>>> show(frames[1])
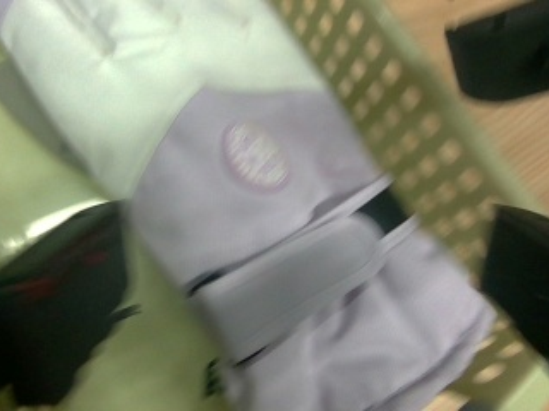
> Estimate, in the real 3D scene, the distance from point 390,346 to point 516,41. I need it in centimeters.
The vector from point 390,346 to point 516,41 has a length of 10.7 centimeters.
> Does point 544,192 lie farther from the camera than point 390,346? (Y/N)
Y
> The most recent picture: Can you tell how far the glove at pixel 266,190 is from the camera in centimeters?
Seen from the camera, the glove at pixel 266,190 lies at a depth of 13.8 centimeters.
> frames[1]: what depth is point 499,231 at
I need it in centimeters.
Point 499,231 sits 8.0 centimeters from the camera.
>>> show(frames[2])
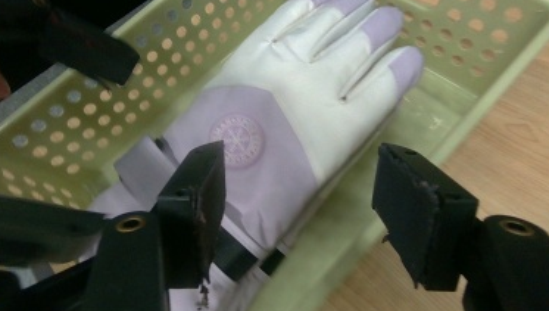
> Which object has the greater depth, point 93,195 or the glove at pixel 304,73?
Comparing how far point 93,195 and the glove at pixel 304,73 are from the camera, the farther is point 93,195.
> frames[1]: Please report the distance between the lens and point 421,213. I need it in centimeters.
From the lens, point 421,213 is about 19.3 centimeters away.
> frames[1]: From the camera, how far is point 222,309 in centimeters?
The distance between the lens and point 222,309 is 11.8 centimeters.
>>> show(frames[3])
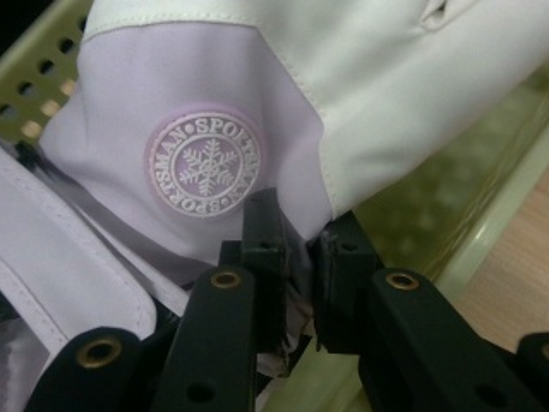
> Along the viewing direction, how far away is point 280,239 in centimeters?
The distance between the lens and point 280,239 is 8.0 centimeters.
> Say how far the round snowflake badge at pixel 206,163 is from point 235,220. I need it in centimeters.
The vector from the round snowflake badge at pixel 206,163 to point 235,220 has a length of 1.7 centimeters.
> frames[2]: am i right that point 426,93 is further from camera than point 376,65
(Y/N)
Y
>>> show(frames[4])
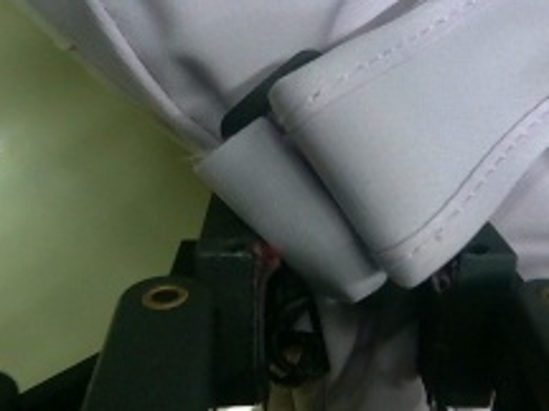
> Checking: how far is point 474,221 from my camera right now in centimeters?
Along the camera's viewing axis, point 474,221 is 7.0 centimeters out.
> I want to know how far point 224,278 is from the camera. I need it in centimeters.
The distance from the camera to point 224,278 is 7.7 centimeters.
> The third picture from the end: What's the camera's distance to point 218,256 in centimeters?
Point 218,256 has a depth from the camera of 15.8 centimeters.
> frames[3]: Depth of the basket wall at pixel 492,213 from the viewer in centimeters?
Seen from the camera, the basket wall at pixel 492,213 lies at a depth of 10.0 centimeters.
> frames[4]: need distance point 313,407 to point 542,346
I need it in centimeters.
The 3D distance between point 313,407 and point 542,346 comes to 4.1 centimeters.
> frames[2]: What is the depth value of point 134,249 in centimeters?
In camera coordinates, point 134,249 has a depth of 6.1 centimeters.
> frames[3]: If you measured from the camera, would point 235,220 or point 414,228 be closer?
Looking at point 235,220 and point 414,228, the camera sits closer to point 235,220.
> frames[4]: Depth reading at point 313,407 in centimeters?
Point 313,407 appears at a camera distance of 9.0 centimeters.
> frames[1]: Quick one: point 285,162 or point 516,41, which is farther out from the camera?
From the camera's viewpoint, the farther of point 516,41 and point 285,162 is point 285,162.
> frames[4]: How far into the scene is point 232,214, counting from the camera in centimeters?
The range from the camera to point 232,214 is 8.3 centimeters.
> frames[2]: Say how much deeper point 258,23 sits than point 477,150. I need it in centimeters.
The depth gap between point 477,150 and the farther point 258,23 is 7.6 centimeters.
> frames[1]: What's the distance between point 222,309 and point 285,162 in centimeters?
In the real scene, point 222,309 and point 285,162 are separated by 6.2 centimeters, point to point.
